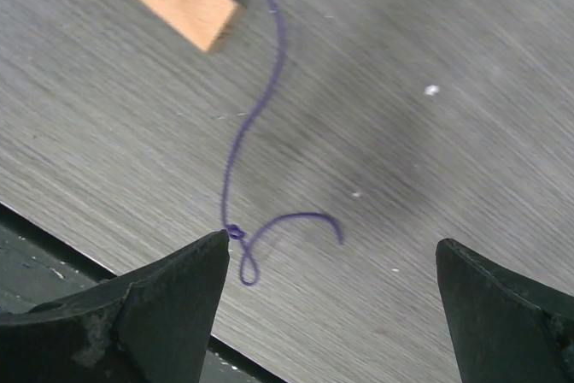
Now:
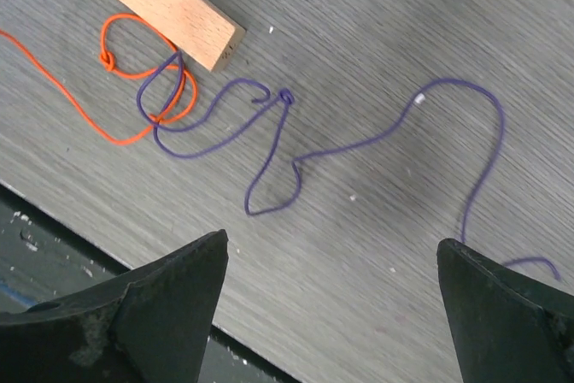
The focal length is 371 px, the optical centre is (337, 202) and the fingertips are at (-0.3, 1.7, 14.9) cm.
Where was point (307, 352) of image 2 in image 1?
[302, 356]
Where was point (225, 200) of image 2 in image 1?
[217, 195]
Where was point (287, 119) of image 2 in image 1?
[288, 108]
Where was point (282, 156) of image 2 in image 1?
[281, 148]
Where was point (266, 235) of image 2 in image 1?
[261, 234]
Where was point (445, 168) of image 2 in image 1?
[455, 165]
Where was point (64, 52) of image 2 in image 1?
[30, 24]
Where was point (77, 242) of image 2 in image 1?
[45, 241]
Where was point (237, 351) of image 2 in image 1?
[227, 357]
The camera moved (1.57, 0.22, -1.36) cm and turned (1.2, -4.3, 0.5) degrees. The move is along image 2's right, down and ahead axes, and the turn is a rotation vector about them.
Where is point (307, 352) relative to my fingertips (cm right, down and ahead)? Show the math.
Same point in image 1: (302, 356)
Lens distortion: small
With the camera's turn undone = (302, 356) rotated by (-1.2, 4.3, -0.5) degrees = (331, 365)
Shift in x = 331 − 307 = 24 px
Pixels from centre = 331 − 337 = -6 px
Depth = (focal length × move right − pixels from centre × move ahead) / shift = (371 × 1.57 − (-6) × (-1.36)) / 24 = (582.47 − 8.16) / 24 = 574.31 / 24 = 23.9 cm
Right of the camera ≈ -2.0 cm
Down from the camera ≈ 9.8 cm
From the fingertips = (right, down, depth) − fingertips = (-2.0, 9.8, 23.9) − (-0.3, 1.7, 14.9) = (-1.7, 8.1, 9.0) cm
Is that point where the fingertips would close? no
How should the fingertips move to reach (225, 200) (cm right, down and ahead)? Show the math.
Same point in image 1: (217, 195)
Lens distortion: small
With the camera's turn undone = (217, 195) rotated by (-1.2, 4.3, -0.5) degrees = (247, 204)
Shift in x = 247 − 225 = 22 px
Pixels from centre = 247 − 337 = -90 px
Depth = (focal length × move right − pixels from centre × move ahead) / shift = (371 × 1.57 − (-90) × (-1.36)) / 22 = (582.47 − 122.4) / 22 = 460.07 / 22 = 20.9 cm
Right of the camera = (x − centre x) × depth / focal length = (225 − 337) × 20.9 / 371 = -6.3 cm
Down from the camera = (y − centre y) × depth / focal length = (200 − 202) × 20.9 / 371 = -0.1 cm
From the fingertips = (right, down, depth) − fingertips = (-6.3, -0.1, 20.9) − (-0.3, 1.7, 14.9) = (-6.0, -1.8, 6.0) cm
Is that point where the fingertips would close? no
